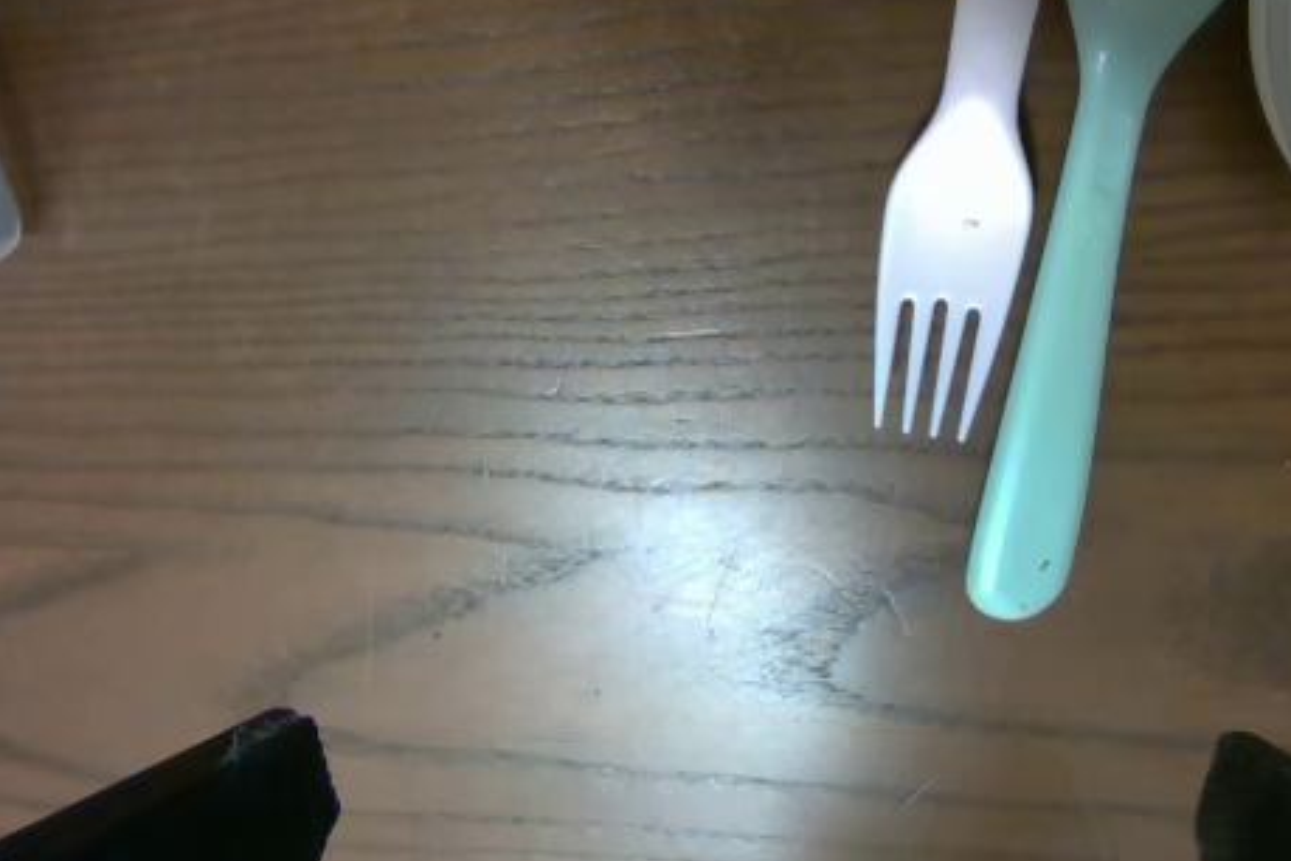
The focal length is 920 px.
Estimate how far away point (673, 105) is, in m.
0.162
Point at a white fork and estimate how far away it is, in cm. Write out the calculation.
Position in the image: (963, 187)
Edges: (893, 183), (1029, 206)
Size in pixels = sqrt((1029 - 893)**2 + (206 - 183)**2) = 138 px
True size ~ 2.4 cm
Depth = focal length * true size / size in pixels = 920 * 2.4 / 138 = 16.0 cm
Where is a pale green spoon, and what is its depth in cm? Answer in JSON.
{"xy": [1143, 1], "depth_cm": 14.4}
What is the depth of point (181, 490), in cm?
20.5
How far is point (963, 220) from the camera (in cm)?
15.9
